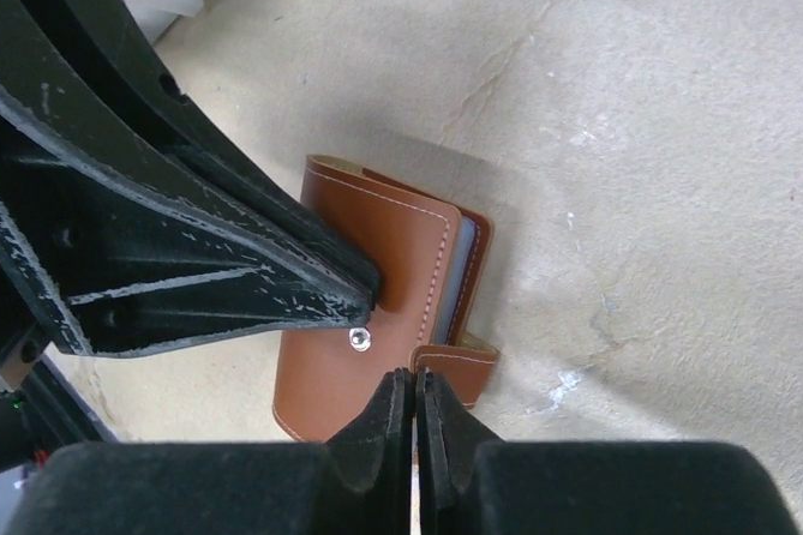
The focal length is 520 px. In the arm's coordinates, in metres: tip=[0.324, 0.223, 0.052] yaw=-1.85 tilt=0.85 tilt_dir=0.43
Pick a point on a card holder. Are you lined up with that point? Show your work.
Card holder: at (397, 223)
Spot straight below the gripper: (486, 324)
Error right in the picture ≈ -0.017 m
Error up in the picture ≈ 0.036 m
Picture right, in the arm's axes = (cos(yaw), sin(yaw)) = (cos(-1.85), sin(-1.85)) = (-0.276, -0.961)
Picture up, in the arm's axes = (-sin(yaw), cos(yaw)) = (0.961, -0.276)
Move = error right × picture right + error up × picture up = -0.017 × (-0.276, -0.961) + 0.036 × (0.961, -0.276) = (0.039, 0.006) m
Goal = tip + move = (0.324, 0.223) + (0.039, 0.006) = (0.363, 0.229) m
Distance to move = √(0.039² + 0.006²) = 0.039 m
Lined up (within 0.02 m)? 0.039 ≥ 0.02, so no
